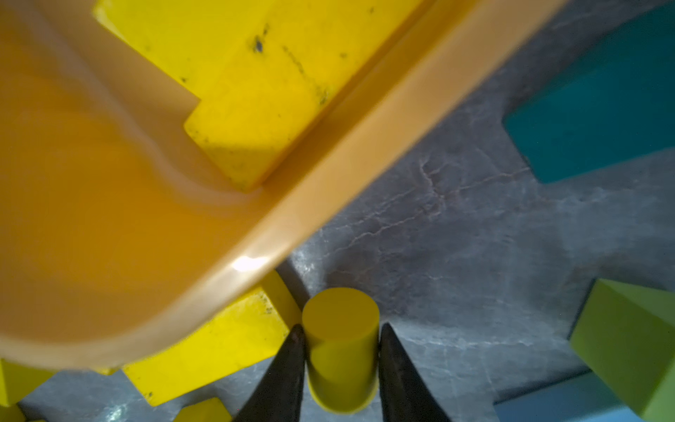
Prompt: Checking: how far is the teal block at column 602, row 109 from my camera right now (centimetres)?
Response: 6.8

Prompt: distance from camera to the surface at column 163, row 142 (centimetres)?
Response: 9.6

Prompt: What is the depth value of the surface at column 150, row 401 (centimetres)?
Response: 11.8

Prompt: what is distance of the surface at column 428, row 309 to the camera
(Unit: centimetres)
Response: 10.6

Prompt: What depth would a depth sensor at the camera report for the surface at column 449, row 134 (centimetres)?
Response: 8.8

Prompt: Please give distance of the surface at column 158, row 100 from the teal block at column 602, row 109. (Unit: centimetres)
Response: 14.9

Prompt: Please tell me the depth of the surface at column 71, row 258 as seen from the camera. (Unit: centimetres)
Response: 5.8

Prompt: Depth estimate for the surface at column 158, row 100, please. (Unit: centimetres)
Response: 9.3

